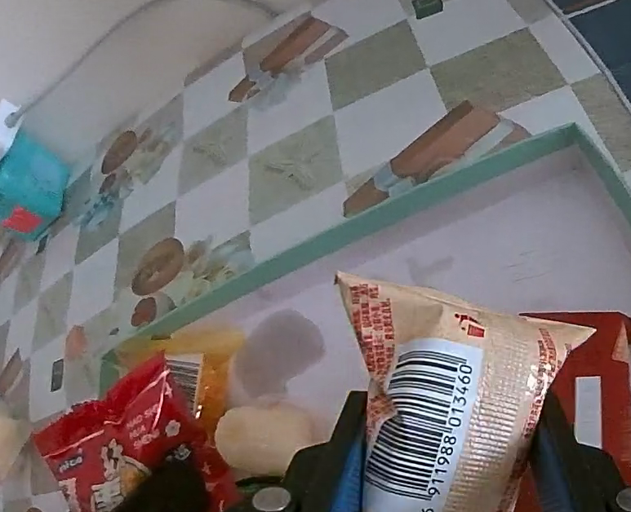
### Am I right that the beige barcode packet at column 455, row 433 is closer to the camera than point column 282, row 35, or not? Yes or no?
yes

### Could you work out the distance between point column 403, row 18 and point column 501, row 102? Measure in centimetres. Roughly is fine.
12 centimetres

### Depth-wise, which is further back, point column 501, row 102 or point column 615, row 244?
point column 501, row 102

